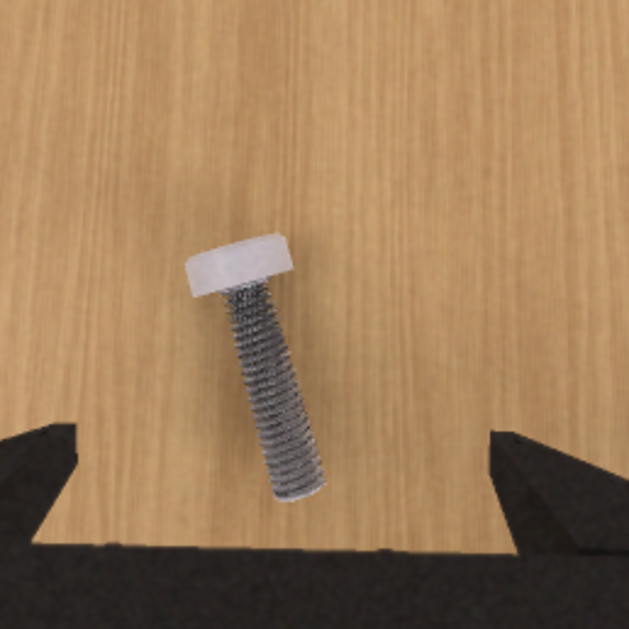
How far is pixel (376, 13) from the bolt at (264, 357)?
A. 12 centimeters B. 20 centimeters
A.

Which is nearer in depth, the bolt at (264, 357) or pixel (625, 254)?
A. pixel (625, 254) B. the bolt at (264, 357)
B.

What's the distance from my viewpoint to pixel (586, 98)?
A. 42 centimeters B. 81 centimeters C. 22 centimeters
C.

Could you estimate how far pixel (461, 544) is from the camera?
A. 15 centimeters B. 7 centimeters C. 22 centimeters D. 10 centimeters
C.

Depth of pixel (120, 227) from the viewer?
A. 151 centimeters B. 21 centimeters C. 40 centimeters D. 78 centimeters
B.

